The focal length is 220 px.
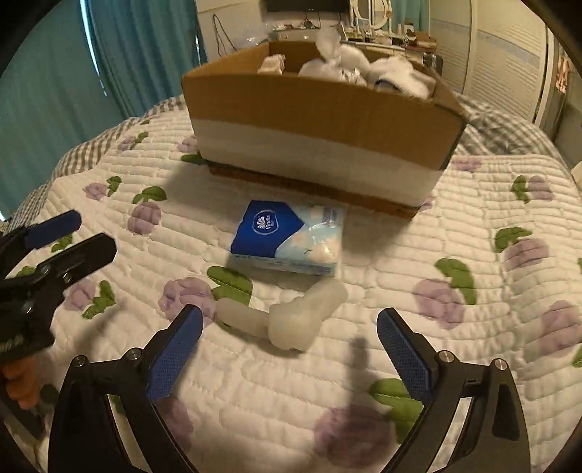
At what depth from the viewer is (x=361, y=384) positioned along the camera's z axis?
10.5 cm

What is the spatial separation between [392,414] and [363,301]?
0.259 ft

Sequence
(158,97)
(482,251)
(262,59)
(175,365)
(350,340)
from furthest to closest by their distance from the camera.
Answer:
(158,97) → (262,59) → (482,251) → (350,340) → (175,365)

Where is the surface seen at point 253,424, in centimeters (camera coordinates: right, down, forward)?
(-2.0, 9.9, 9.2)

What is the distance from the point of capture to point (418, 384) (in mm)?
62

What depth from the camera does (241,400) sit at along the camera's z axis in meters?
0.101

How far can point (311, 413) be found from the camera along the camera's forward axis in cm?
9.6

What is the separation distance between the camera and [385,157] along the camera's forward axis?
0.137m

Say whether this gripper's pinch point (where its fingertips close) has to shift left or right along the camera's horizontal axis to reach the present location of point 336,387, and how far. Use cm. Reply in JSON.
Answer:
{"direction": "right", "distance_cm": 2.5}

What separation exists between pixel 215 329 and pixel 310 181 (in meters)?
0.134

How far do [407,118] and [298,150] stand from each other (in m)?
0.081

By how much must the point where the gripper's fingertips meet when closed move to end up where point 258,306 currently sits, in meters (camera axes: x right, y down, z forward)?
(-0.022, 0.005, 0.015)

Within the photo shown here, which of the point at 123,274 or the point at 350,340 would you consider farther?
the point at 123,274

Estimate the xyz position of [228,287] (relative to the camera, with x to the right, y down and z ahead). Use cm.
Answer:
(-4.3, 3.0, 15.1)

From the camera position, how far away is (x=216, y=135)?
166 millimetres

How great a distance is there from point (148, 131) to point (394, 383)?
0.433 m

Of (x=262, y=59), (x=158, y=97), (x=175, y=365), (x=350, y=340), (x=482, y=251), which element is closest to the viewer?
(x=175, y=365)

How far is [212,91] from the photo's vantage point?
13.0 centimetres

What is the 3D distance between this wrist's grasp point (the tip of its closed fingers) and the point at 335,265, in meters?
0.037

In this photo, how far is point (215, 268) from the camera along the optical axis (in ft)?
0.526

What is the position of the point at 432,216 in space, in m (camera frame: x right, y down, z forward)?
(0.137, -0.027, 0.183)

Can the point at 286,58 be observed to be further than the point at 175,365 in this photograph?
Yes

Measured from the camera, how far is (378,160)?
0.462ft

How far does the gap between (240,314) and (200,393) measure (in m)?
0.057

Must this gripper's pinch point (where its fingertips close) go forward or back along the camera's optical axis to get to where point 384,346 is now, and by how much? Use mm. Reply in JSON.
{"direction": "back", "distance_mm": 29}

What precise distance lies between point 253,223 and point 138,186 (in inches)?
7.09
